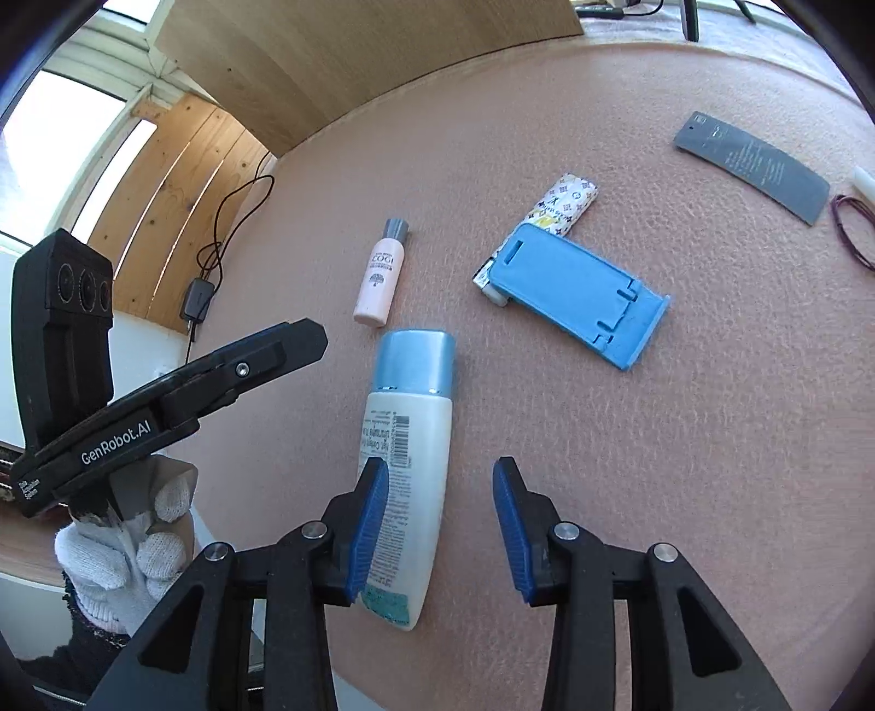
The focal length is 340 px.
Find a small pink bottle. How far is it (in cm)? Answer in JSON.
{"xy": [381, 278], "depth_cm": 18.8}
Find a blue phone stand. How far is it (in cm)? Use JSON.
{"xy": [575, 295], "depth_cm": 13.0}
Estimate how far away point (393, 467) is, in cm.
13.6
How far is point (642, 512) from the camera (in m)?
0.104
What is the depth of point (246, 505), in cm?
24.7
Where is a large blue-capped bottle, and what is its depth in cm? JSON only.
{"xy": [408, 471], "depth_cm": 13.4}
